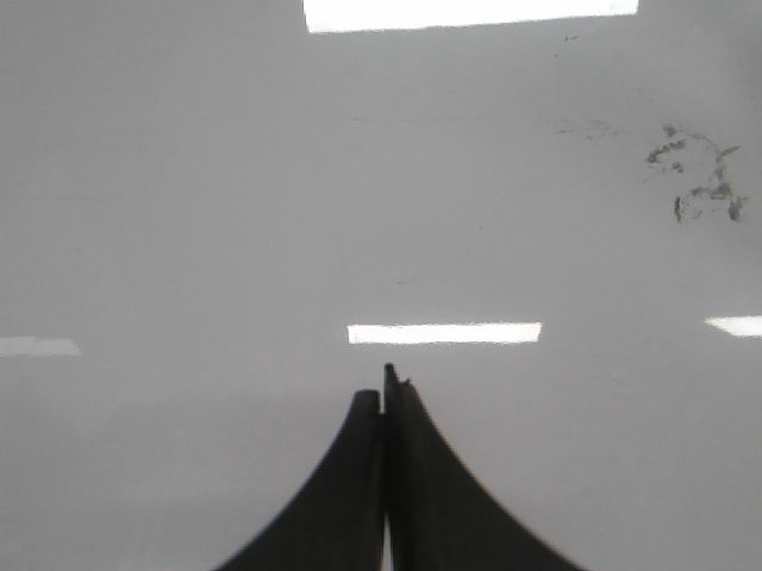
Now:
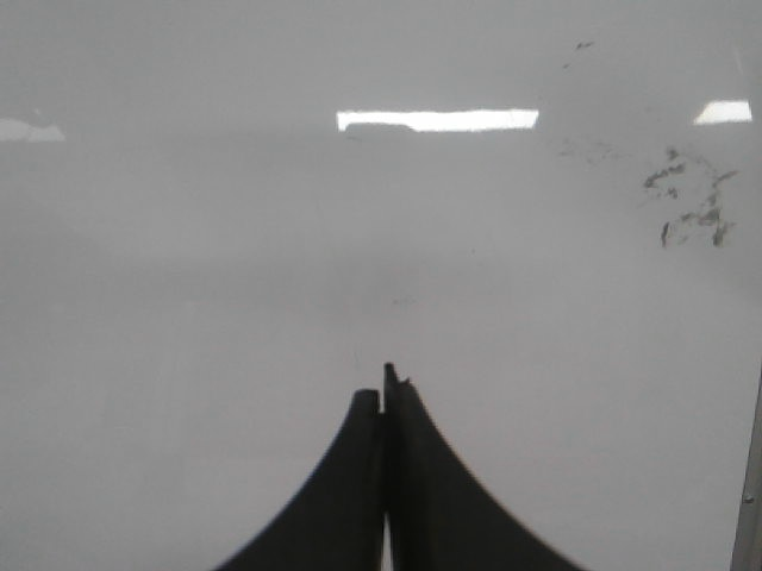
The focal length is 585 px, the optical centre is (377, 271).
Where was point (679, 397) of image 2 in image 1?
[727, 393]
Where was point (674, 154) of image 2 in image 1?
[672, 130]
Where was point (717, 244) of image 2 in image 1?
[734, 219]
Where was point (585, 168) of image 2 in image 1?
[585, 144]
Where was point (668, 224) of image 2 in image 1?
[679, 198]
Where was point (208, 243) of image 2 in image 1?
[205, 218]
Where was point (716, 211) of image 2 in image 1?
[725, 185]
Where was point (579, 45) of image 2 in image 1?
[566, 38]
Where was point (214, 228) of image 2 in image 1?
[213, 204]
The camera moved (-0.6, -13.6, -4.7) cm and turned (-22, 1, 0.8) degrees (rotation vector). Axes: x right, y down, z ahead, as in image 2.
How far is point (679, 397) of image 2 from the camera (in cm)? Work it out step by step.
In image 1: (727, 393)
Lens distortion: small
Corrected for the turn = (727, 393) rotated by (22, -1, -0.8) degrees = (712, 161)
Shift in y = 161 − 397 = -236 px
Pixels from centre = 161 − 271 = -110 px
Depth = (focal length × move down − pixels from centre × move ahead) ÷ shift = (585 × (-13.6) − (-110) × (-4.7)) ÷ (-236) = (-7956 − 517) ÷ (-236) = -8473 ÷ (-236) = 35.9 cm
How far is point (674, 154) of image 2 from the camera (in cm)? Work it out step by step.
In image 1: (672, 130)
Lens distortion: small
Corrected for the turn = (672, 130) rotated by (22, -1, -0.8) degrees = (711, -149)
Shift in y = -149 − 154 = -303 px
Pixels from centre = -149 − 271 = -420 px
Depth = (focal length × move down − pixels from centre × move ahead) ÷ shift = (585 × (-13.6) − (-420) × (-4.7)) ÷ (-303) = (-7956 − 1974) ÷ (-303) = -9930 ÷ (-303) = 32.8 cm
